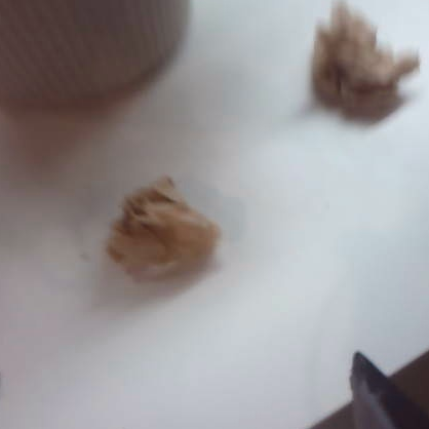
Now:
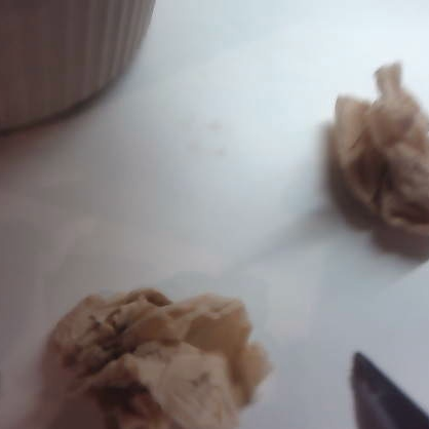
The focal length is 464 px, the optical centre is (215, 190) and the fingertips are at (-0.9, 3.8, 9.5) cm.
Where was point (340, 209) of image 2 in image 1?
[319, 101]
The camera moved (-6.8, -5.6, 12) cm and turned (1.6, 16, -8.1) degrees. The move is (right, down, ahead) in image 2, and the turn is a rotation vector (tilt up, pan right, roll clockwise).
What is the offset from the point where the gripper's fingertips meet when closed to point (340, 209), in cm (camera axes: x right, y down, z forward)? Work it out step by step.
Match in image 1: (319, 101)
Lens distortion: small
Corrected for the turn = (319, 101) rotated by (-1.6, -16, 8.1) degrees = (198, 123)
Disparity in x = 198 - 340 = -142 px
Pixels from centre = 198 - 215 = -17 px
Depth = (focal length · move right - pixels from centre · move ahead) / disparity = (464 · (-6.8) - (-17) · 12) / (-142) = (-3155.2 - (-204)) / (-142) = -2951.2 / (-142) = 20.8 cm
Right of the camera = (x - centre x) · depth / focal length = (340 - 215) · 20.8 / 464 = 5.6 cm
Down from the camera = (y - centre y) · depth / focal length = (209 - 190) · 20.8 / 464 = 0.9 cm
From the fingertips = (right, down, depth) - fingertips = (5.6, 0.9, 20.8) - (-0.9, 3.8, 9.5) = (6.5, -2.9, 11.3) cm
Between the fingers? no
